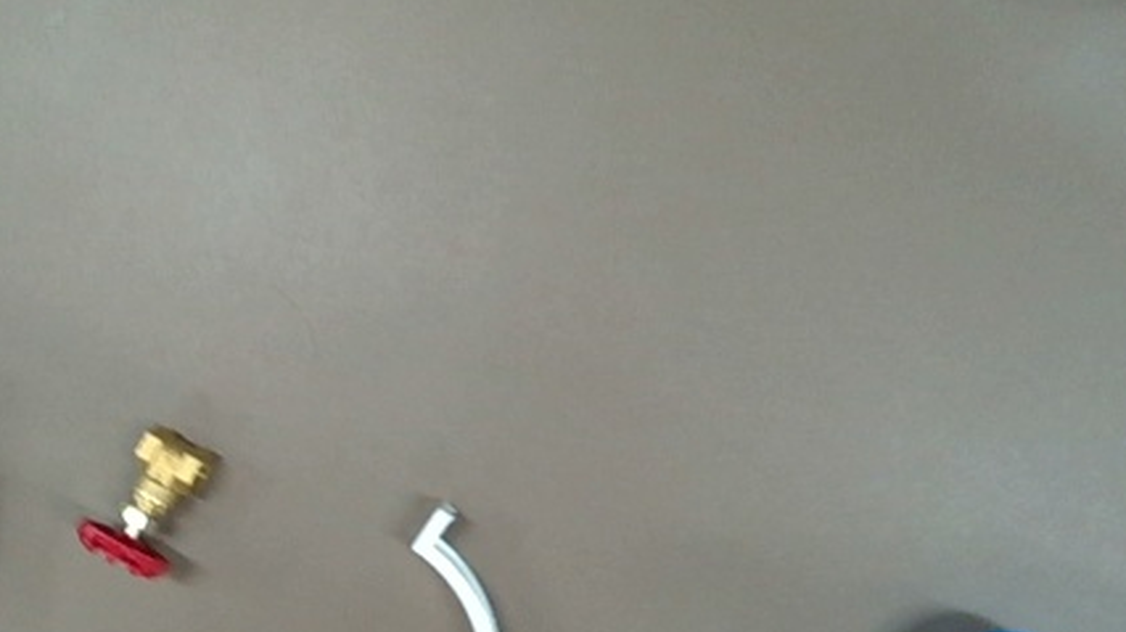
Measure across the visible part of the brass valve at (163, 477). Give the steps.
True size ≈ 5.6 cm
Opposite edges: (132, 532), (185, 440)
Apparent size = √((185 − 132)² + (532 − 440)²) = 106 px
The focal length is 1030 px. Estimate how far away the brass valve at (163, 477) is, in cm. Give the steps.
Depth = focal length × true size ÷ apparent size = 1030 × 5.6 ÷ 106 = 54.4 cm
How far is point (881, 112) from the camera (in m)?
0.509
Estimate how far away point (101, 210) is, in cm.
56.5
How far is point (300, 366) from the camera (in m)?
0.554
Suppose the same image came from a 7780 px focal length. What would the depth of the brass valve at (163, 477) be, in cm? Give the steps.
Depth = focal length × true size ÷ apparent size = 7780 × 5.6 ÷ 106 = 411.0 cm
